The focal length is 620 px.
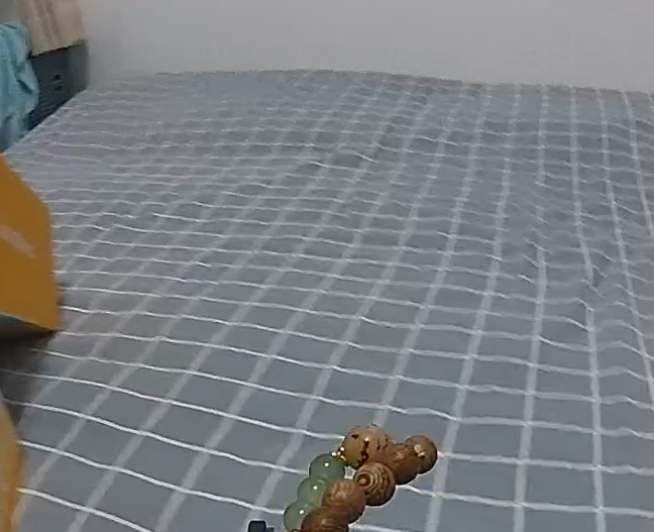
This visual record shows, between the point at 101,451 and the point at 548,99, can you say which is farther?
the point at 548,99

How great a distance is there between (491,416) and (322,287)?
229 millimetres

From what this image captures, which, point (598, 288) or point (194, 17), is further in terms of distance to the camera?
point (194, 17)

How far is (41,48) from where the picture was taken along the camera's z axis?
118.2cm

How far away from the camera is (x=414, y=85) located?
1.113m

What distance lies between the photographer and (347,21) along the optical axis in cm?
115.4

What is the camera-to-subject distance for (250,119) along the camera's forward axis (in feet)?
3.427

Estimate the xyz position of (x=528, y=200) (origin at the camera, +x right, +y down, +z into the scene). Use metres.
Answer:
(0.254, -0.090, 0.764)

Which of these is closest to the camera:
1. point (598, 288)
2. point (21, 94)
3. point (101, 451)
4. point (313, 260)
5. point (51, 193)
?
point (101, 451)

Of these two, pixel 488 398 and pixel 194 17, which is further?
pixel 194 17

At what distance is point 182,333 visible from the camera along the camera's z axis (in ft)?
1.690

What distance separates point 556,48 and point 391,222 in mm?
609

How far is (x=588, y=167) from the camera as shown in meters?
0.840

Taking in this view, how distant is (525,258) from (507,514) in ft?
1.161

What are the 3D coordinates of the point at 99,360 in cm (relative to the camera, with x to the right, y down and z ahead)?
(-18.7, 7.4, 48.4)

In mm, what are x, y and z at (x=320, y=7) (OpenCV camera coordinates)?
(-9, -514, 1156)

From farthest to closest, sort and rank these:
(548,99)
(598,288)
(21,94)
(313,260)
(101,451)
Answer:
(21,94), (548,99), (313,260), (598,288), (101,451)

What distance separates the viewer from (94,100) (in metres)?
1.231

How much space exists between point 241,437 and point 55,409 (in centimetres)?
14.9

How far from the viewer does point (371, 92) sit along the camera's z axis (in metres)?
1.089

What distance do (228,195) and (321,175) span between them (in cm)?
13.2

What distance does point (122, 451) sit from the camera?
1.246 feet

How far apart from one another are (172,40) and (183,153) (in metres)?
0.442
